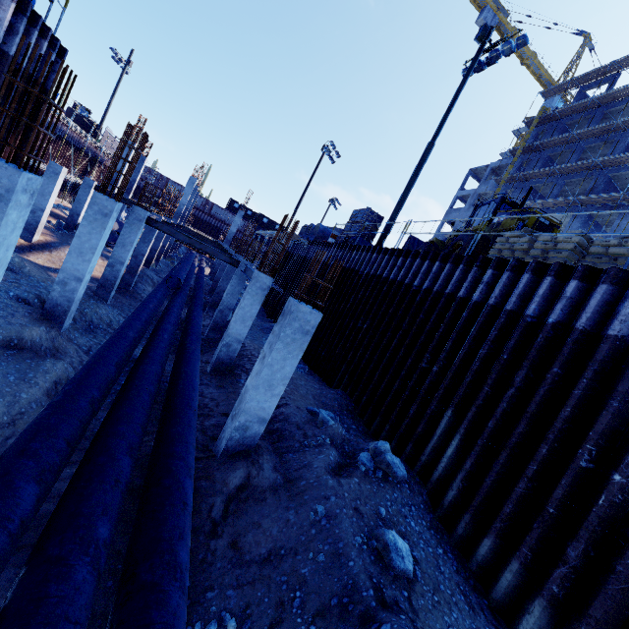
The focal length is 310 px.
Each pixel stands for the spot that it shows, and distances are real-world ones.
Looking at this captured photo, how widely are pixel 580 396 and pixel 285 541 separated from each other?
5.49 metres

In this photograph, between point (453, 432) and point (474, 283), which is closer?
point (453, 432)

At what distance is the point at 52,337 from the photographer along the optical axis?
881 cm

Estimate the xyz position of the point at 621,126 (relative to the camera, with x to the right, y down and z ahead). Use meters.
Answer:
(29.60, -18.14, 30.31)

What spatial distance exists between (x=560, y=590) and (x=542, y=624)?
1.97 feet

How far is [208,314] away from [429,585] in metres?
17.2

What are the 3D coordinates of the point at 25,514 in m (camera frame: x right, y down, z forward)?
(-2.92, 2.02, 3.17)

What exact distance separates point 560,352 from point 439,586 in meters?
4.56

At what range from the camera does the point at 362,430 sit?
932 cm

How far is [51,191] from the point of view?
16219mm

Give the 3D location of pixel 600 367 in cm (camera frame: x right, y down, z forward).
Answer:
(484, 89, 532)

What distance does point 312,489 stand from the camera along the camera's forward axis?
5.85 m

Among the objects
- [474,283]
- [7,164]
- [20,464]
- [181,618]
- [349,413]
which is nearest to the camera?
[181,618]

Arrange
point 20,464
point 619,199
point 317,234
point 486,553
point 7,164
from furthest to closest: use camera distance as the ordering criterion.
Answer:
point 619,199, point 317,234, point 486,553, point 7,164, point 20,464

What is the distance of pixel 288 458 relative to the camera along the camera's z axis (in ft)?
22.8

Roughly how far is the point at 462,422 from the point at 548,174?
40.8m

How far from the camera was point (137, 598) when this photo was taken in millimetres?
2908

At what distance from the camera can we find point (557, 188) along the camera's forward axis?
34.5 meters

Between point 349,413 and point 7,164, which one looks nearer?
point 7,164

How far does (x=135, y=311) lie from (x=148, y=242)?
9.77 m

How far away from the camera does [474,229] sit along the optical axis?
12336mm

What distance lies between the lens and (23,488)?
3.29 metres
